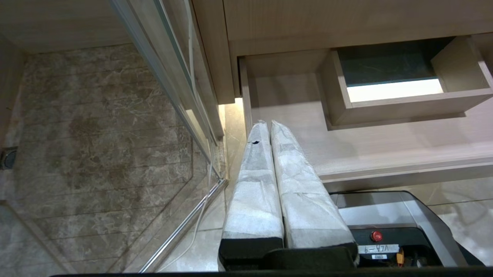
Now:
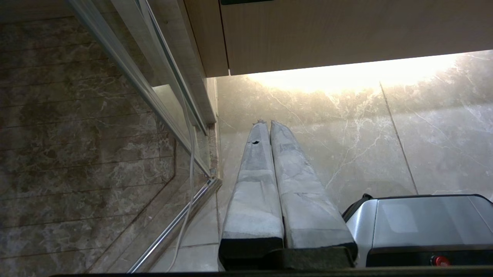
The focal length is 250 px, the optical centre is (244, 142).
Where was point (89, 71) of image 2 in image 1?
[122, 93]
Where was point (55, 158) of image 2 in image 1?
[99, 163]
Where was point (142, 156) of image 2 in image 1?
[167, 161]
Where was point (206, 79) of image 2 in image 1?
[218, 105]
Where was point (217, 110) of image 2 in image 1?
[224, 125]
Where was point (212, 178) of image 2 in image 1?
[221, 179]
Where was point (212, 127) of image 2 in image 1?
[221, 140]
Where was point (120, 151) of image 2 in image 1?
[149, 157]
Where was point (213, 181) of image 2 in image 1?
[222, 181]
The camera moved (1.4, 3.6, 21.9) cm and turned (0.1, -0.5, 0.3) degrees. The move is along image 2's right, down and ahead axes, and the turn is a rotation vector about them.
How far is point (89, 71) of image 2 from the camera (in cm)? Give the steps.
In image 1: (122, 93)
Lens distortion: small
With the camera's turn undone = (122, 93) rotated by (-0.1, 0.5, -0.3) degrees = (124, 94)
Disparity in x = 124 − 89 = 35 px
Pixels from centre = 124 − 244 = -120 px
Depth = (focal length × move right − pixels from centre × move ahead) / disparity = (250 × 1.4 − (-120) × 21.9) / 35 = (350 − (-2628)) / 35 = 2978 / 35 = 85.1 cm
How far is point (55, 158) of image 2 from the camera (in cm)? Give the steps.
In image 1: (99, 163)
Lens distortion: small
With the camera's turn undone = (99, 163) rotated by (-0.1, 0.5, -0.3) degrees = (102, 164)
Disparity in x = 102 − 55 = 47 px
Pixels from centre = 102 − 244 = -142 px
Depth = (focal length × move right − pixels from centre × move ahead) / disparity = (250 × 1.4 − (-142) × 21.9) / 47 = (350 − (-3109.8)) / 47 = 3459.8 / 47 = 73.6 cm
